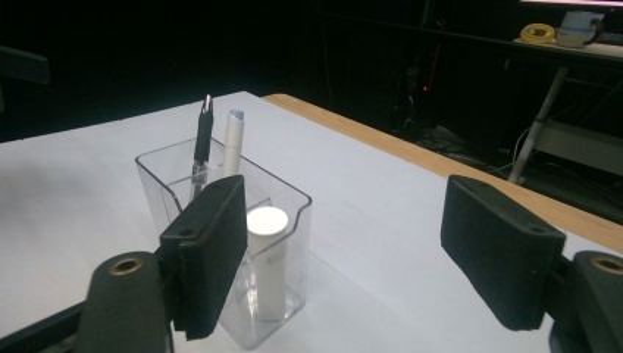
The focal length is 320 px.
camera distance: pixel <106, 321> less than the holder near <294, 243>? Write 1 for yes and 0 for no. 1
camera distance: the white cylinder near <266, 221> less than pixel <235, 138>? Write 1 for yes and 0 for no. 1
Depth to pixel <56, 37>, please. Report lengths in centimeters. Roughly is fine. Depth: 79 centimeters.
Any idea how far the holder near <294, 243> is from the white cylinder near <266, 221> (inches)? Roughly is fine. That's roughly 1 inch.
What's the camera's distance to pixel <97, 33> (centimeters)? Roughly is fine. 85 centimeters, roughly.
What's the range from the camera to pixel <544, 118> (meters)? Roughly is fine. 1.44 meters or so.
